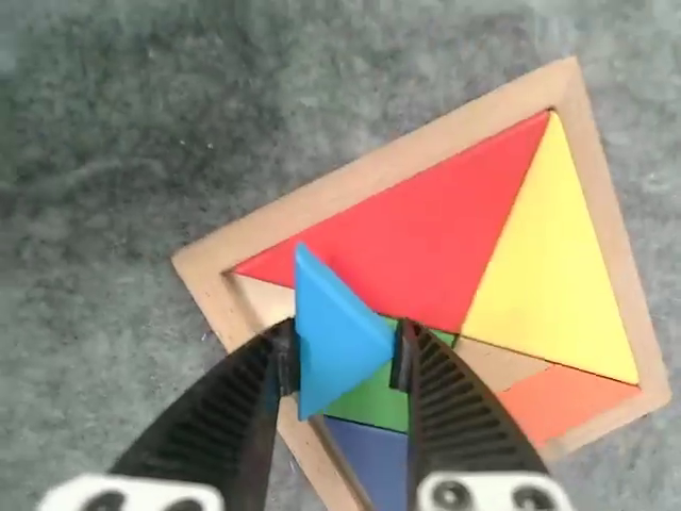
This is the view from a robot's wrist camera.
How far off is the square wooden tray at (x=394, y=160) from whoever took this picture? About 12.9 cm.
Which one is more in the foreground, the spot at pixel (x=56, y=27) or the big yellow triangle at (x=553, y=267)? The spot at pixel (x=56, y=27), by the look of it.
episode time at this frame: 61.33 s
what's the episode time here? 61.33 s
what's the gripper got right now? a light blue triangle
Is the distance from the camera to the spot at pixel (x=572, y=369) smaller than the distance from the camera to the big red triangle at (x=415, y=240)? Answer yes or no. No
Which is more close to camera, the light blue triangle at (x=335, y=341) or the spot at pixel (x=69, y=477)? Should be the light blue triangle at (x=335, y=341).
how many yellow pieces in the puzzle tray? one
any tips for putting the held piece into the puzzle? line up its edges with the gap, then lower gently
